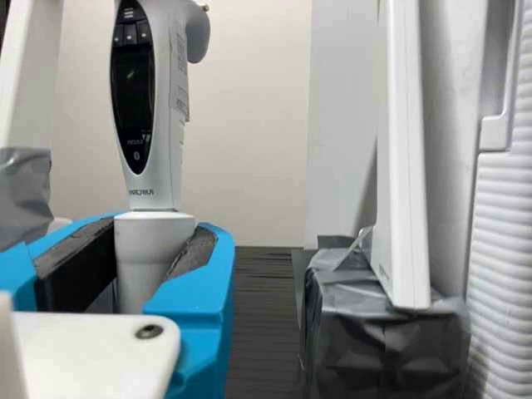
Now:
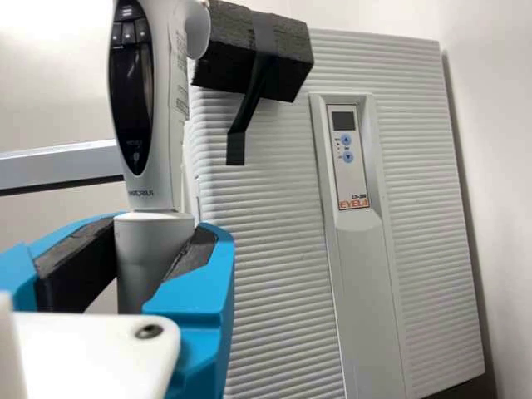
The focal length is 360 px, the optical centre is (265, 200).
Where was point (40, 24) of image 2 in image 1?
out of view
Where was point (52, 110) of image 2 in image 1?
out of view
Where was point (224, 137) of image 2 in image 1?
out of view
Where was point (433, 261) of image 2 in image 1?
out of view
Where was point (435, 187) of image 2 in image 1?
out of view
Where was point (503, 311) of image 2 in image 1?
out of view
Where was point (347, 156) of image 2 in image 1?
out of view
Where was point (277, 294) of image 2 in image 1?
out of view
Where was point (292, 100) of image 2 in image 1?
out of view
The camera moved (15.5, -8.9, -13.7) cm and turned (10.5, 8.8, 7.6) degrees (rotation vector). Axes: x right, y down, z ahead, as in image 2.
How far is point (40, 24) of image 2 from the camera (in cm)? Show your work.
Match in image 1: out of view, so can't triangulate
Estimated depth ≈ 111.9 cm
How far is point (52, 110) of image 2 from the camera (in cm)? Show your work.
Match in image 1: out of view, so can't triangulate
Estimated depth ≈ 111.2 cm
